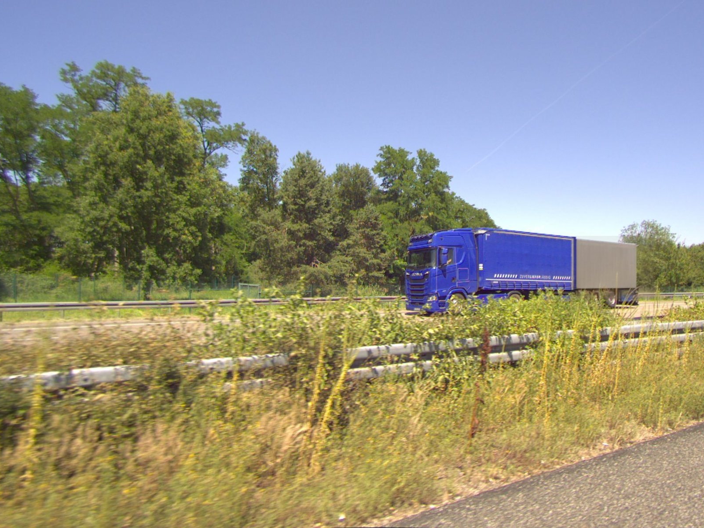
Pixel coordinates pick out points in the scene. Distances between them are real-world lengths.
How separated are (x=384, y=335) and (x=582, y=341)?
2.63 meters

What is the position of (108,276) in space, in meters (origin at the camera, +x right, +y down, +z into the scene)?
(-22.20, 1.15, 41.21)

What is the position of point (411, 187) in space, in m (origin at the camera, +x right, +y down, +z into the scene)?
(9.86, -12.08, 71.09)

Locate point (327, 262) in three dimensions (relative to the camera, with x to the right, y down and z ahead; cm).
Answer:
(-241, -18, 4339)

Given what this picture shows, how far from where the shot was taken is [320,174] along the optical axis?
53.7 meters

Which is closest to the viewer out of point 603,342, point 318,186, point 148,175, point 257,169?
point 603,342

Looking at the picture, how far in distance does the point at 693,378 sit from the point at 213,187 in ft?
171

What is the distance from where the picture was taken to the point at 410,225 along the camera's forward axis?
260 ft

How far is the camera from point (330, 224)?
44187mm

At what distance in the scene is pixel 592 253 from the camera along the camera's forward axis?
24515 mm

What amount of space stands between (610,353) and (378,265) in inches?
2570

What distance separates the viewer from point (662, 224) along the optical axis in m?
71.1

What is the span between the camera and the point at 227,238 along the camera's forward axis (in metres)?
53.3

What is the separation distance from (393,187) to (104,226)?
54944 mm

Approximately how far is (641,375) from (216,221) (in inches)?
2138

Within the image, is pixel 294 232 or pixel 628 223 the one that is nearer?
pixel 294 232

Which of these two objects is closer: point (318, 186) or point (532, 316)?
point (532, 316)

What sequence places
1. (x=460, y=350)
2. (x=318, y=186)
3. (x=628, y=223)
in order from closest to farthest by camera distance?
(x=460, y=350), (x=318, y=186), (x=628, y=223)

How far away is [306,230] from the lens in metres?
47.0

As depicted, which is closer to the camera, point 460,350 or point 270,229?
point 460,350

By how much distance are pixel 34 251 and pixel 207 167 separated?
63.0 feet

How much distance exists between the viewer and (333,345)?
375cm

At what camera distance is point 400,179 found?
71.9 meters
